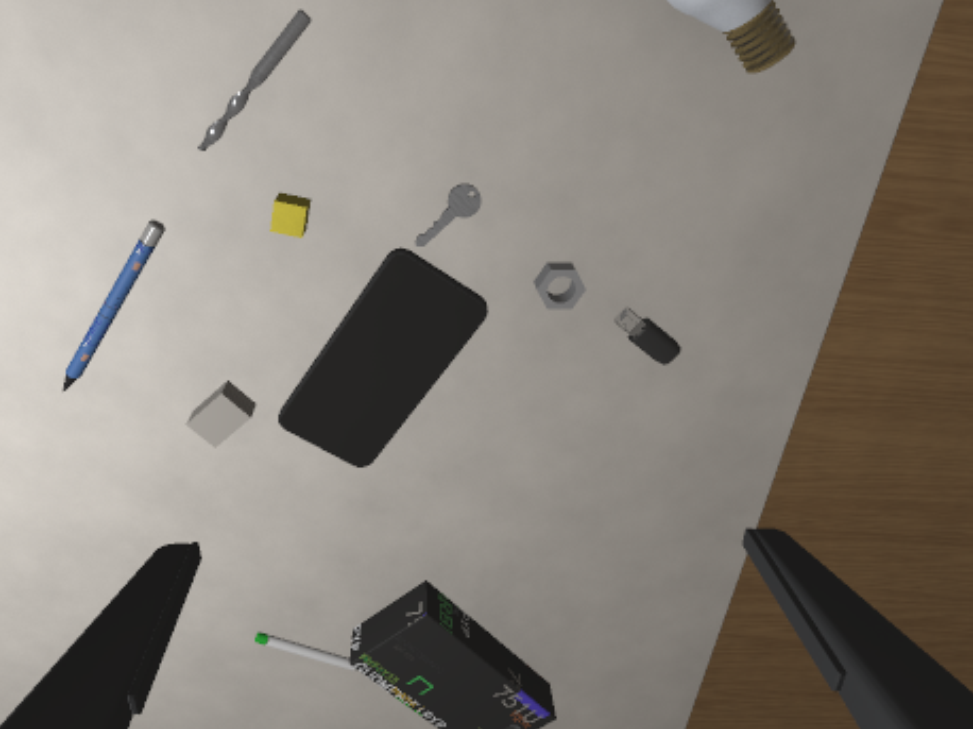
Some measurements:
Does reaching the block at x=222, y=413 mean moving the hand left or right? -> left
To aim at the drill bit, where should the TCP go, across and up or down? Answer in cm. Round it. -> left: 9, then up: 6
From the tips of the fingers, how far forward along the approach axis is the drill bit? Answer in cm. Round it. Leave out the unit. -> 28
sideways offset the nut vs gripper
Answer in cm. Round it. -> right: 8
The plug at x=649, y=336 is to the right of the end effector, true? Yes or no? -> Yes.
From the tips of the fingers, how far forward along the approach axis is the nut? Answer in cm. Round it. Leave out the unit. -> 29
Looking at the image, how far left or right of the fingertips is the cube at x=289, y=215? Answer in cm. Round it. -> left: 8
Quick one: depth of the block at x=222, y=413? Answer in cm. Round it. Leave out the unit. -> 44
